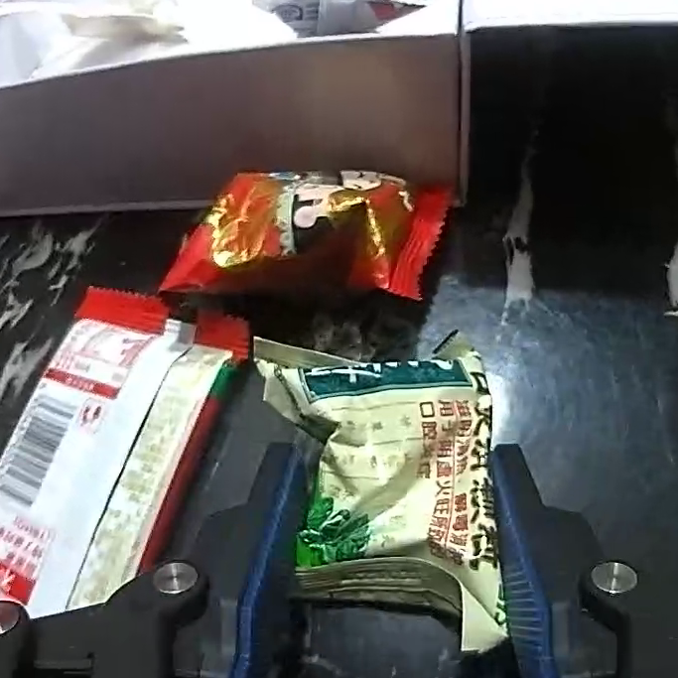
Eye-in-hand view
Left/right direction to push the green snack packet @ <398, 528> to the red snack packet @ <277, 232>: left.
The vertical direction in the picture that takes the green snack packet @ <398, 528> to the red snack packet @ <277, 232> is up.
